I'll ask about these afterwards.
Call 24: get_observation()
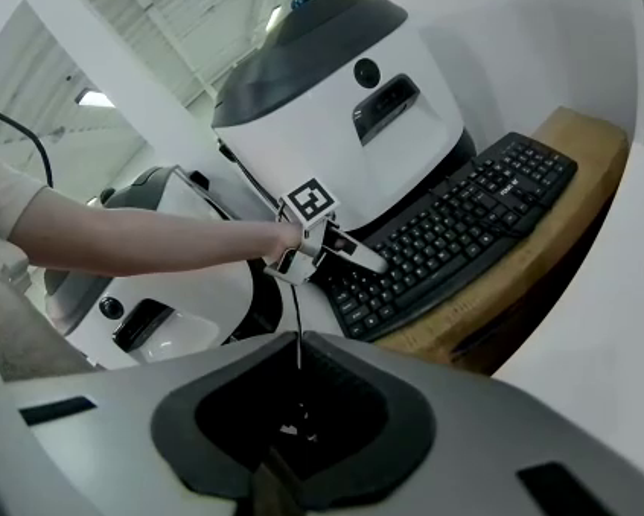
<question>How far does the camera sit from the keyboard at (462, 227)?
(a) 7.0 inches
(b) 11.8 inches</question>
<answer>b</answer>
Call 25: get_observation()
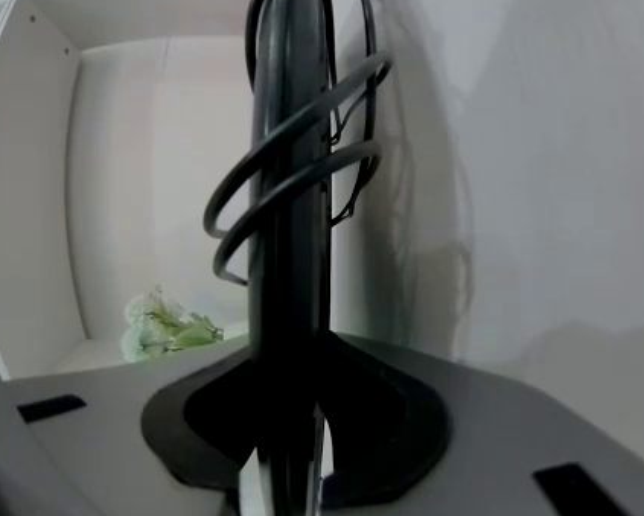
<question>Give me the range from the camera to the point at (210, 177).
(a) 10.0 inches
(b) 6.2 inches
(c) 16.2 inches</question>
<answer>c</answer>
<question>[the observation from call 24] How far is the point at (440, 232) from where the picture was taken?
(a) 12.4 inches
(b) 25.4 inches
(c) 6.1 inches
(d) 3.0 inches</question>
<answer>a</answer>
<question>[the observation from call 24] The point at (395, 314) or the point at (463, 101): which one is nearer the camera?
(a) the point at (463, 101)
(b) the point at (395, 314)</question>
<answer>b</answer>
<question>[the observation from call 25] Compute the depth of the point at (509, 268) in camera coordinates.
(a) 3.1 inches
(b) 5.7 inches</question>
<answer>a</answer>
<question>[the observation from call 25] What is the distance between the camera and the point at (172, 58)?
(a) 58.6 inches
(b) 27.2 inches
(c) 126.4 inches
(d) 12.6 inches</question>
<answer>d</answer>
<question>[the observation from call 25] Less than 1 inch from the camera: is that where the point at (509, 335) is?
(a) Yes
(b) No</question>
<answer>b</answer>
